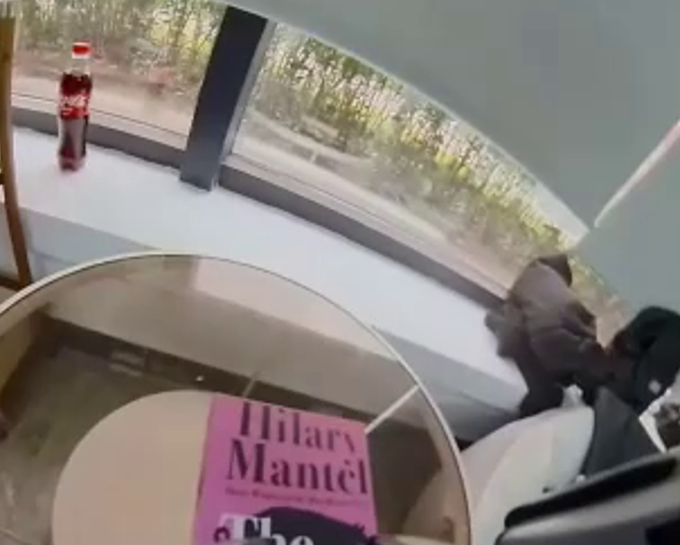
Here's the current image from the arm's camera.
Input: Kindly provide the distance between the point at (570, 314) and the book seen at (289, 519). Measure in centimetres. No need to be exact.
Output: 90 centimeters.
Input: Kindly provide the distance between the point at (156, 118) and the point at (302, 302). Measure in centimetres. No need to be exact.
Output: 64 centimeters.
Input: Kindly provide the distance between the point at (464, 280) and the point at (154, 97). Measure in centimetres. No need to be exact.
Output: 92 centimeters.
Input: Kindly provide the distance between the point at (586, 172) and the point at (361, 167). Measure in centimetres. No need to be exact.
Output: 51 centimeters.
